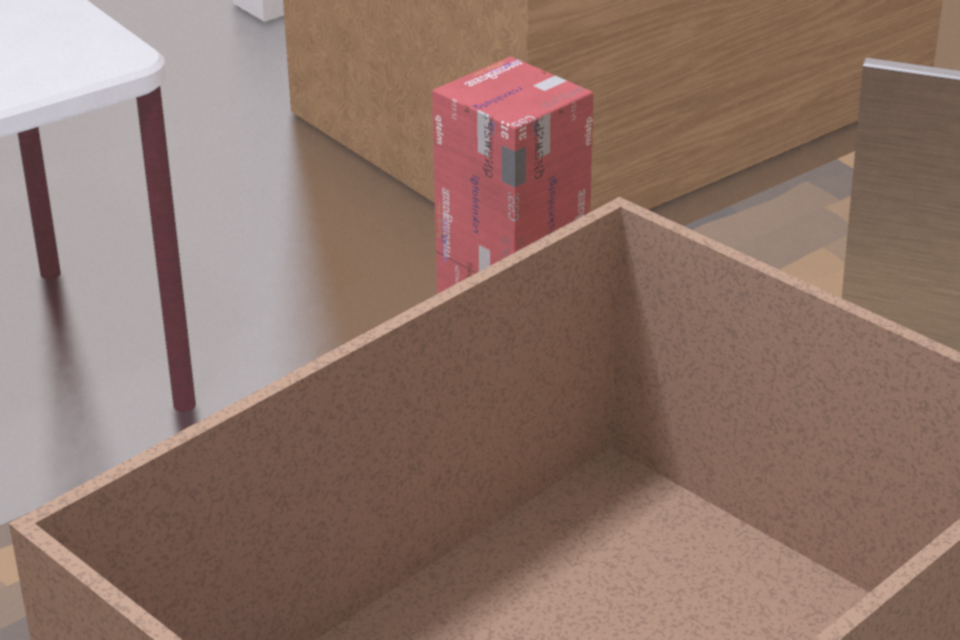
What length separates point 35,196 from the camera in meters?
2.46

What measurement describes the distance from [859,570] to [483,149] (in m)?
0.32

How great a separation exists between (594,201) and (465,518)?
157.7 centimetres

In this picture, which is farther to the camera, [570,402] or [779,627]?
[570,402]

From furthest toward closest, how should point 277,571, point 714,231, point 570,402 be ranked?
1. point 714,231
2. point 570,402
3. point 277,571

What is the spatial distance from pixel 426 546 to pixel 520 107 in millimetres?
256

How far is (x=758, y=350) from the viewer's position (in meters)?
1.00

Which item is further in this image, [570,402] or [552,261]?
[570,402]

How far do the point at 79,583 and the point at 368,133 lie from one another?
2.03 meters

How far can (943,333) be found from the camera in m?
1.17

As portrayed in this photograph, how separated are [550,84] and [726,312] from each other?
185 mm

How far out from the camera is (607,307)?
1.07 meters

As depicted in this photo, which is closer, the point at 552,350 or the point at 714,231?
the point at 552,350

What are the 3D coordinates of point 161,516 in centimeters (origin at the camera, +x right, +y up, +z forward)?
(-14.8, -9.1, 86.6)

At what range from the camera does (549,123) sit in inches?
42.19

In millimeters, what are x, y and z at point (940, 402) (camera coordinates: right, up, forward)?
(228, -41, 926)

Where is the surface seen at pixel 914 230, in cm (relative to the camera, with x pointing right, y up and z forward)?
(26.3, 5.4, 113.1)

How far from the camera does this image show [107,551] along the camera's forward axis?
0.85 metres

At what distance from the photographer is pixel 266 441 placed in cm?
89.9

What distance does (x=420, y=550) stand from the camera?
40.42 inches

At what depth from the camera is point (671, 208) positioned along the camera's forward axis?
2680 mm

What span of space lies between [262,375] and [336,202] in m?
0.44

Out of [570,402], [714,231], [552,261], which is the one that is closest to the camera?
[552,261]
